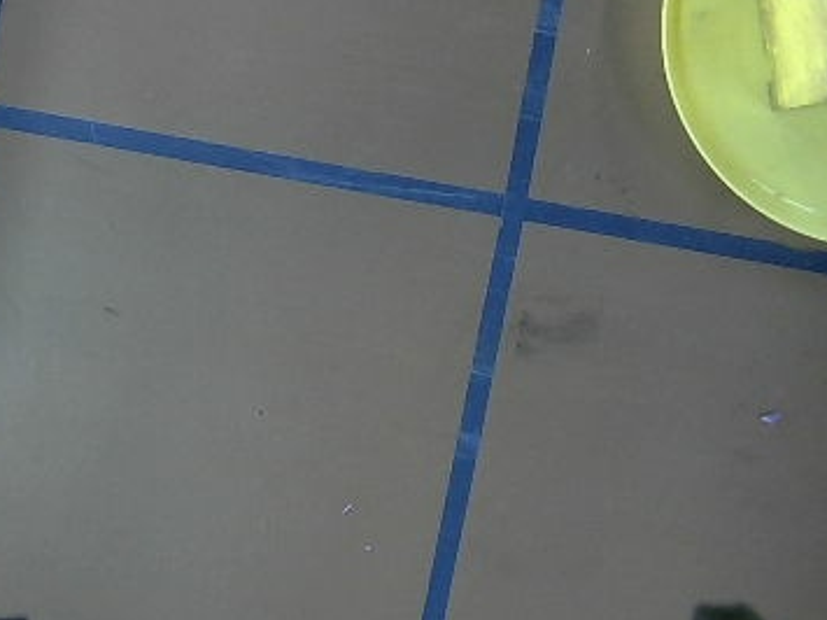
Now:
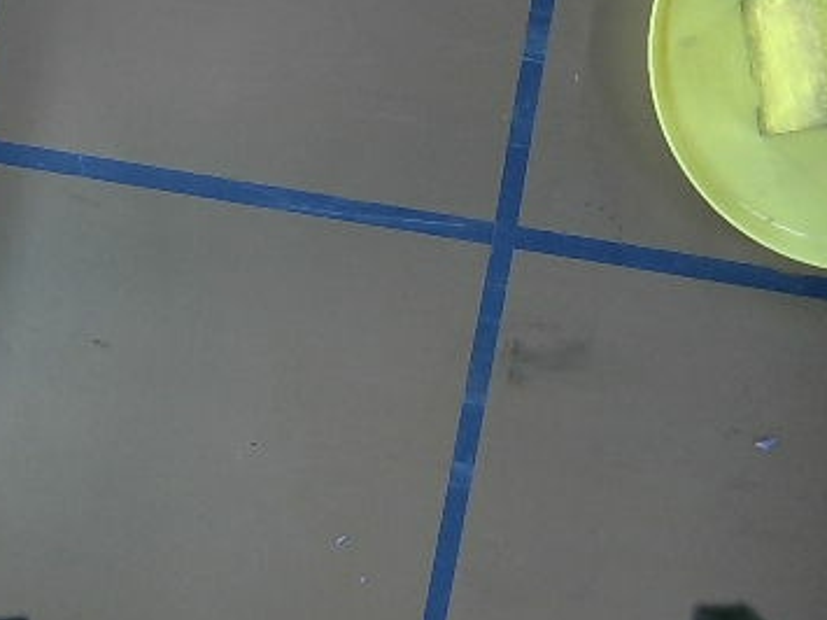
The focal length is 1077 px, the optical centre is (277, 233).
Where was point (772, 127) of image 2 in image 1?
[784, 101]
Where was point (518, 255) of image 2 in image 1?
[527, 227]
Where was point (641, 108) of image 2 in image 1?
[653, 82]
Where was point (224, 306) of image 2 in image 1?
[234, 275]
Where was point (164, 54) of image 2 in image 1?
[176, 22]
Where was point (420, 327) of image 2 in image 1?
[429, 298]
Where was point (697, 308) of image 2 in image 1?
[705, 282]
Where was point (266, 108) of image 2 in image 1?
[278, 77]
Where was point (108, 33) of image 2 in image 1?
[120, 0]
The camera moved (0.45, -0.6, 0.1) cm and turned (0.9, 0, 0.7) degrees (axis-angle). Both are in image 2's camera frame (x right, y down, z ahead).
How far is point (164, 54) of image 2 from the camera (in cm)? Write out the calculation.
Match in image 1: (176, 22)
Lens distortion: small
Without the rotation = (176, 22) rotated by (-0.9, 0, -0.7) degrees = (174, 41)
Parallax in y = 41 − 54 = -13 px
Pixels from centre = 41 − 233 = -192 px
Depth = (focal length × move down − pixels from centre × move ahead) ÷ parallax = (1077 × (-0.6) − (-192) × 0.1) ÷ (-13) = (-646.2 − (-19.2)) ÷ (-13) = -627 ÷ (-13) = 48.2 cm
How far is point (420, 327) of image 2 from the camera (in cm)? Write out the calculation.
Match in image 1: (429, 298)
Lens distortion: small
Without the rotation = (429, 298) rotated by (-0.9, 0, -0.7) degrees = (430, 313)
Parallax in y = 313 − 327 = -14 px
Pixels from centre = 313 − 233 = 80 px
Depth = (focal length × move down − pixels from centre × move ahead) ÷ parallax = (1077 × (-0.6) − 80 × 0.1) ÷ (-14) = (-646.2 − 8) ÷ (-14) = -654.2 ÷ (-14) = 46.7 cm
